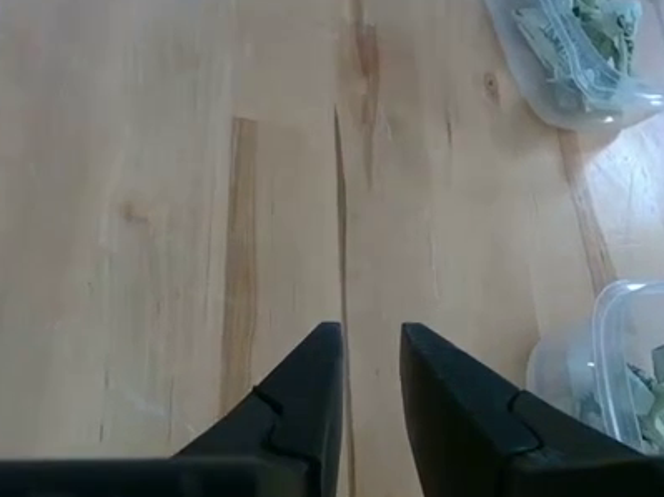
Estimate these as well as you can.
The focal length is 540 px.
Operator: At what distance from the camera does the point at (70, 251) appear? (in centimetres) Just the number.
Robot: 17.9
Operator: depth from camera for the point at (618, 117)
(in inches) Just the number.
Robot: 10.8
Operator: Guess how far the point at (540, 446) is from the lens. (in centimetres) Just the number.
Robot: 6.0
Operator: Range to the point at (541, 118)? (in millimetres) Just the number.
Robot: 274
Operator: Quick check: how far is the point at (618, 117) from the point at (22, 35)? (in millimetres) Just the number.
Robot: 270
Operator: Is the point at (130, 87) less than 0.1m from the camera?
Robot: Nope.
